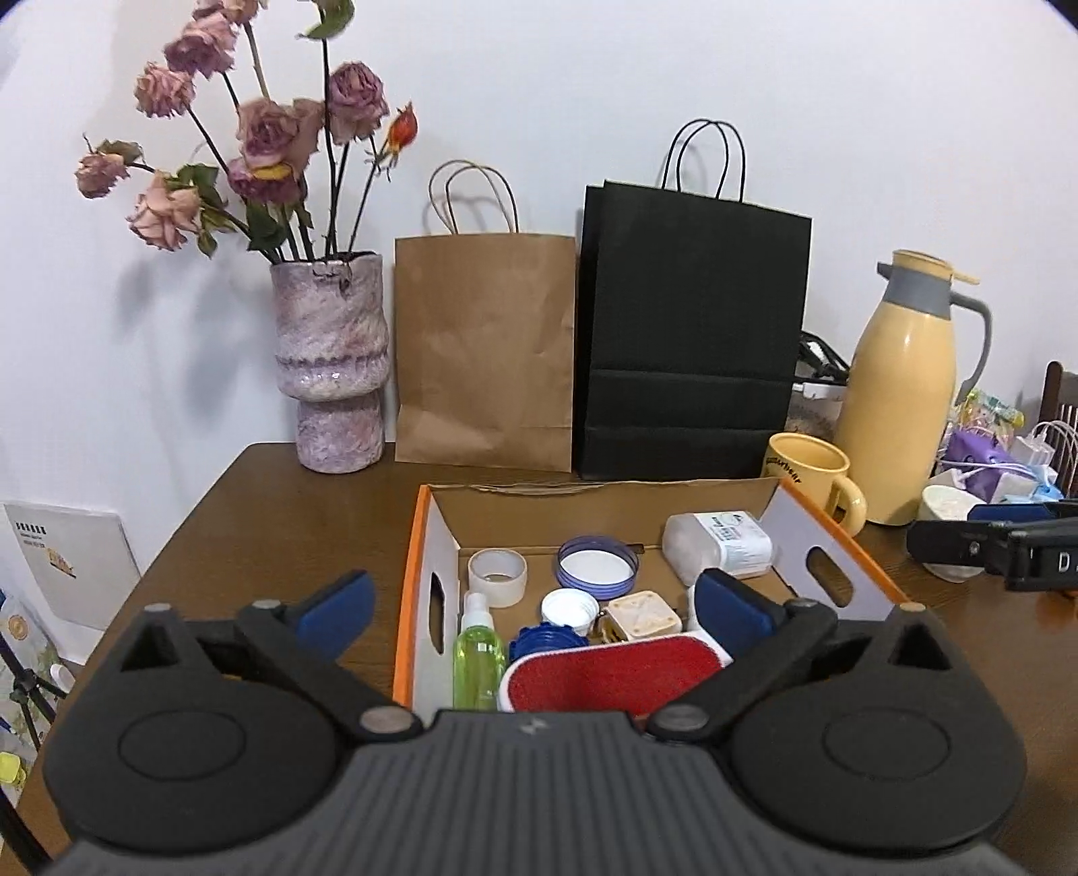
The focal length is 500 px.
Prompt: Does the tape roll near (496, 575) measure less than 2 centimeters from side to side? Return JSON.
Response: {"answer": false}

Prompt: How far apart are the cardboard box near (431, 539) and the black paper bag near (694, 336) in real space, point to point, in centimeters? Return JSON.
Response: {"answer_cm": 34.7}

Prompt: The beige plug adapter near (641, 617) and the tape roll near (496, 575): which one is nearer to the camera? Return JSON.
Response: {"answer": "beige plug adapter"}

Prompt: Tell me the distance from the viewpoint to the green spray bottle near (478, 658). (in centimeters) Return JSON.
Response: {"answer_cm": 28.2}

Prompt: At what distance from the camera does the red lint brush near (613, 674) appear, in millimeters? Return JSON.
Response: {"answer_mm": 255}

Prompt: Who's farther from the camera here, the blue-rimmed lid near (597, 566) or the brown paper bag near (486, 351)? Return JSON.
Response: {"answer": "brown paper bag"}

